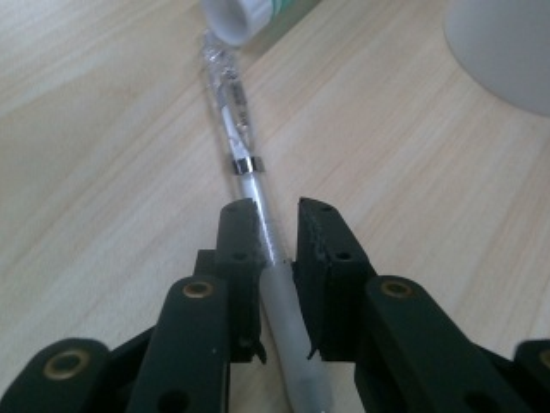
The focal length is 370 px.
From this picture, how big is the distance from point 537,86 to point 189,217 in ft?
0.476

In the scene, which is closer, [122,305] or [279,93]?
[122,305]

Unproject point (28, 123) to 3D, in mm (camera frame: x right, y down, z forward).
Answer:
(-86, -29, 123)

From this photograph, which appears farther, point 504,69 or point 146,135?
point 504,69

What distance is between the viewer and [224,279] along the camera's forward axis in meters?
0.075

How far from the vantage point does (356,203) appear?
0.439 feet

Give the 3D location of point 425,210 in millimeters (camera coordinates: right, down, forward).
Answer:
(53, 2, 138)

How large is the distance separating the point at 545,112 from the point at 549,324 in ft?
0.290

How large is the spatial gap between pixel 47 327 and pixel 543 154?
18.9cm

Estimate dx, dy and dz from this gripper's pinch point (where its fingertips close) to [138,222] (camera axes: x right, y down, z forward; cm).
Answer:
(-4.3, -0.2, 0.3)

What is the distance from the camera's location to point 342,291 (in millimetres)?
77

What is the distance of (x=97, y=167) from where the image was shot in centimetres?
12.1

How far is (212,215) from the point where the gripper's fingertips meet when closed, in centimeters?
2.2

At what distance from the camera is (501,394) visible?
5.1 cm

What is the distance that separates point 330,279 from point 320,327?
0.012 meters

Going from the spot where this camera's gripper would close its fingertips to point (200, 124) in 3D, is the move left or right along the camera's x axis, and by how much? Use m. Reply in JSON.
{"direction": "left", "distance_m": 0.027}

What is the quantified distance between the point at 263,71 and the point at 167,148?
2.05 inches

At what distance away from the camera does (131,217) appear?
11.7 centimetres

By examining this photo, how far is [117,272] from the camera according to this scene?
0.110m

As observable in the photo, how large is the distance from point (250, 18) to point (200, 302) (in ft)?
0.358

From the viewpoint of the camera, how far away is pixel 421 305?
6.8 centimetres

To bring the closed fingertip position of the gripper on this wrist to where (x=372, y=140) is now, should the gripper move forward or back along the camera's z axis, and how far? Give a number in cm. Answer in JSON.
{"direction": "forward", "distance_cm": 3.2}

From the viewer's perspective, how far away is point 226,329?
0.201 ft

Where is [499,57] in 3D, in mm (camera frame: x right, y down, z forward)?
(89, -59, 157)

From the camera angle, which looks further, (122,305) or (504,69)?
(504,69)

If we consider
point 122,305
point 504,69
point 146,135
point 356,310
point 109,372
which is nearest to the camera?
point 109,372

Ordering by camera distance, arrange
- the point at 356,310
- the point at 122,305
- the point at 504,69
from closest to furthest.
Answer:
1. the point at 356,310
2. the point at 122,305
3. the point at 504,69
